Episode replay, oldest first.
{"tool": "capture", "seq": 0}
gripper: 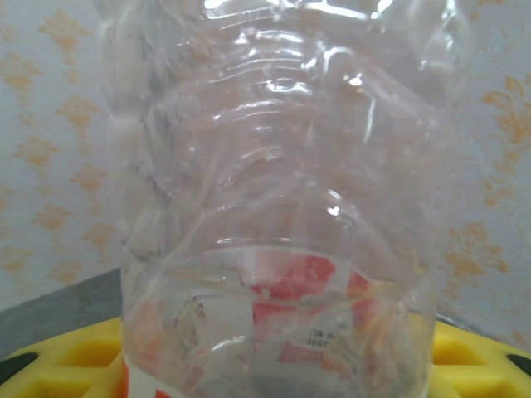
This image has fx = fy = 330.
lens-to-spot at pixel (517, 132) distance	22.3cm
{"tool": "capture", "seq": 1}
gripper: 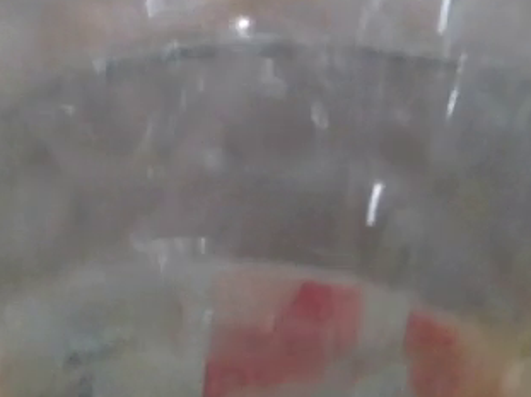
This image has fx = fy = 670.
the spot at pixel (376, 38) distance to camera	19.9cm
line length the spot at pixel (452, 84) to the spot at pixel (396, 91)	1.6cm
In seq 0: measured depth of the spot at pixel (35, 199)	55.3cm
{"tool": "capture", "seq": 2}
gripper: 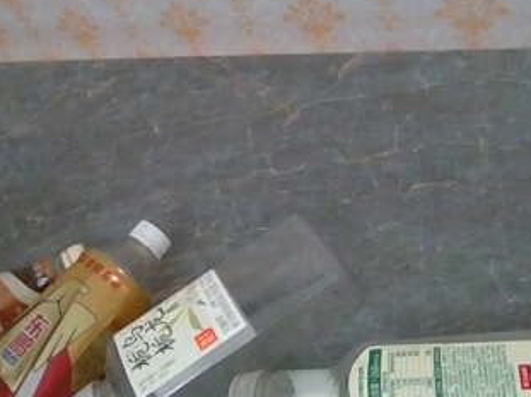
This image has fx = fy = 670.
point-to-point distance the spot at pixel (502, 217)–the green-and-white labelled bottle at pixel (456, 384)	16.2cm
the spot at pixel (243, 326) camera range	42.3cm
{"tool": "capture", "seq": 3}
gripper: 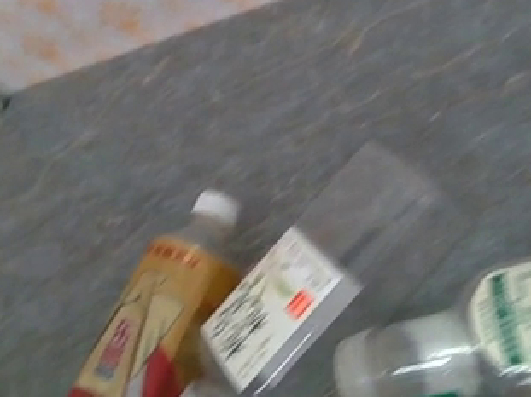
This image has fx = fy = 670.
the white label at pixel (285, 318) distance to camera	36.4cm
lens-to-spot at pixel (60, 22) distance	72.6cm
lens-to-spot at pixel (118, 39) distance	73.1cm
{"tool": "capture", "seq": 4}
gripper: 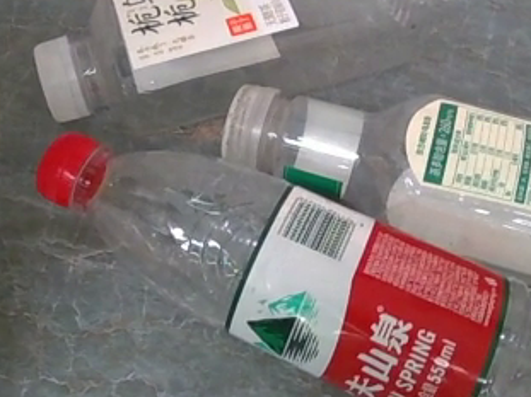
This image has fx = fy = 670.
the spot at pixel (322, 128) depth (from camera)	28.8cm
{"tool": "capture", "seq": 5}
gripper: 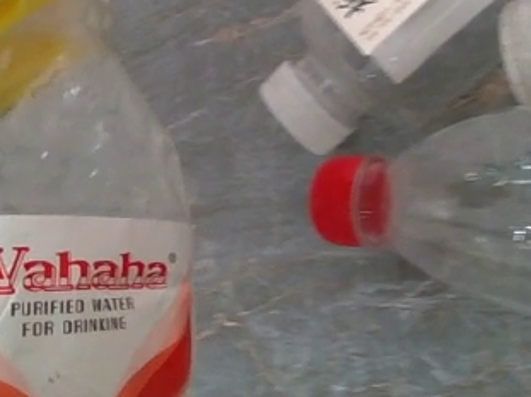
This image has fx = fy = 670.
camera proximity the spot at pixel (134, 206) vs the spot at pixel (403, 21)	The spot at pixel (134, 206)
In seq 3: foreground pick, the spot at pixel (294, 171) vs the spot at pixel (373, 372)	The spot at pixel (373, 372)
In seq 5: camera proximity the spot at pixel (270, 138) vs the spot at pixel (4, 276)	The spot at pixel (4, 276)
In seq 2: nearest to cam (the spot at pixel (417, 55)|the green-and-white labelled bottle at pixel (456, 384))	The green-and-white labelled bottle at pixel (456, 384)
